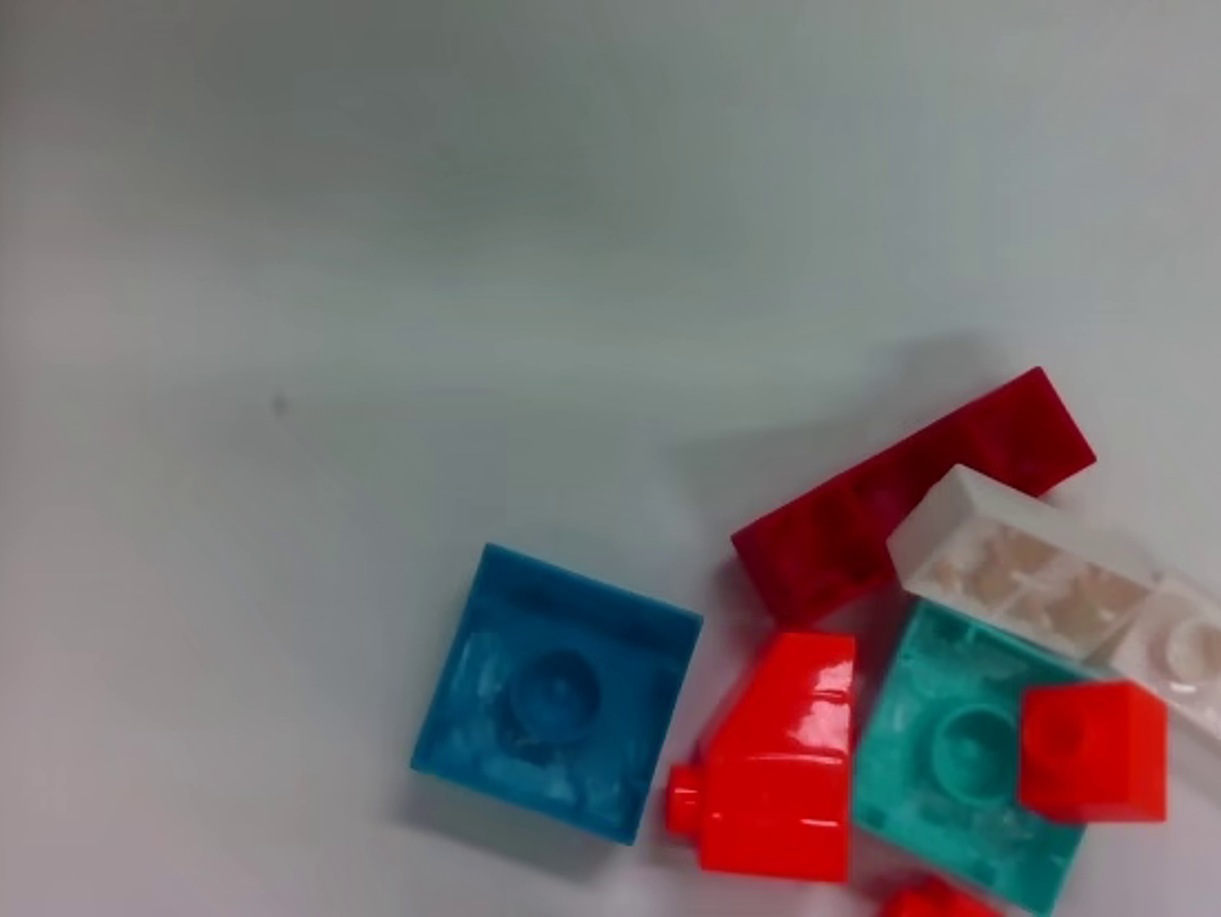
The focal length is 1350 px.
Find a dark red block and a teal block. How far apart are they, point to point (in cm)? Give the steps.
Dark red block: at (911, 494), depth ≈ 18.7 cm
Teal block: at (966, 760), depth ≈ 18.0 cm
Difference in the image plane ≈ 3.5 cm
Depth difference = 18.7 - 18.0 = 0.7 cm
Straight-line distance = √(difference in the image plane² + depth difference²) = √(3.5² + 0.7²) = 3.6 cm
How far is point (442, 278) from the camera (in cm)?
19.9
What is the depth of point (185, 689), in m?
0.19
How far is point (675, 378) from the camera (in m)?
0.20
